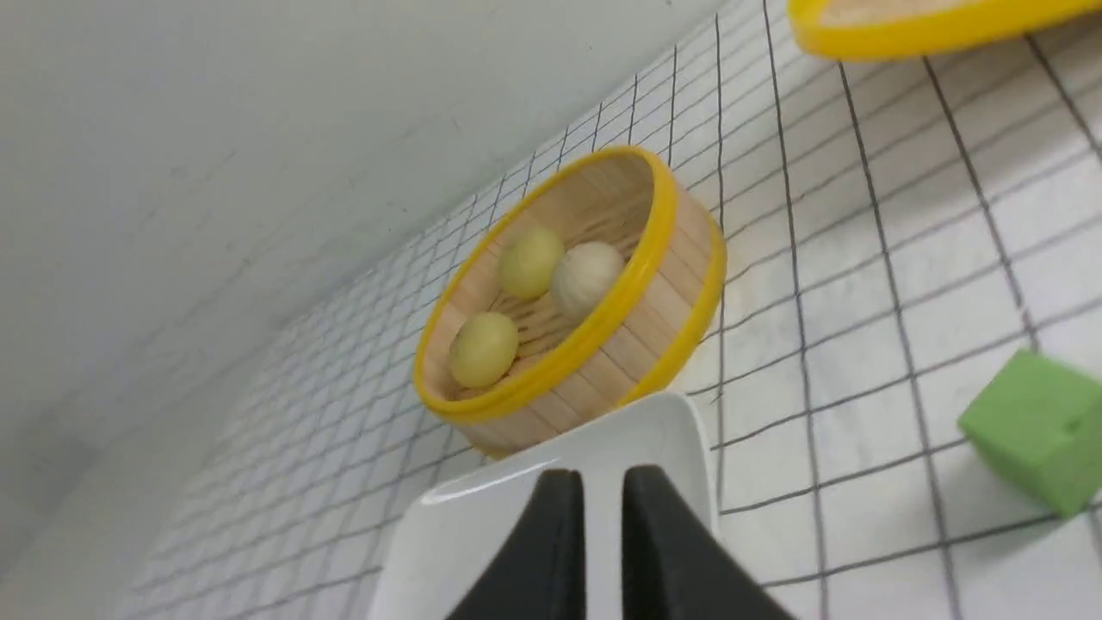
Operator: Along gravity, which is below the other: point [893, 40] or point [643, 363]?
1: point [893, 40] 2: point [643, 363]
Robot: 2
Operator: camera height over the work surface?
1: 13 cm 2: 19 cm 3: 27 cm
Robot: 3
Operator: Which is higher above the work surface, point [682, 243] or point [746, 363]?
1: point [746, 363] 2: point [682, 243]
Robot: 2
